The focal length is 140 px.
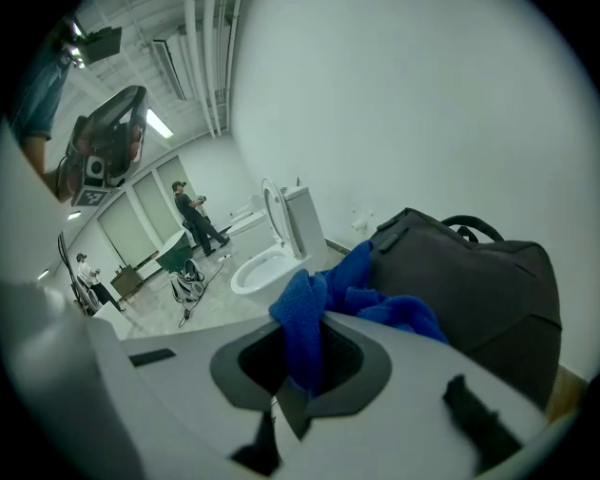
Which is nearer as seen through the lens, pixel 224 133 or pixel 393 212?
pixel 393 212

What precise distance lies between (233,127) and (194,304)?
11.692ft

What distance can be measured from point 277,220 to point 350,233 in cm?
55.9

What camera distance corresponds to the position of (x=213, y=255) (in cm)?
255.0

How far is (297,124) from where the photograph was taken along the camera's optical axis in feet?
3.001

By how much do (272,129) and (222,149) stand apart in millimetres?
2888

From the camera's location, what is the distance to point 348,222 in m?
1.004

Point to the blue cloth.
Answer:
[306,316]

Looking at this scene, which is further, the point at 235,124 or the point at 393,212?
the point at 235,124

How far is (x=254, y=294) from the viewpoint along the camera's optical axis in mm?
681

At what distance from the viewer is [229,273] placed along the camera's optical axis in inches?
68.21

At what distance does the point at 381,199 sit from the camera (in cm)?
65.5

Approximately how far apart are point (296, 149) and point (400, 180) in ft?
2.995

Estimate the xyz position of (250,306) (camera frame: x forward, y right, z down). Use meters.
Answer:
(1.123, -0.422, 0.565)

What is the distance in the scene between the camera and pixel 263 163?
6.648ft

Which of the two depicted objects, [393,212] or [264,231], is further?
[264,231]

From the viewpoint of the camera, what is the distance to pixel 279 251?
97.6 cm

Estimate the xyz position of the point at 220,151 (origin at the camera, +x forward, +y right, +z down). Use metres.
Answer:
(3.182, -2.123, -2.338)
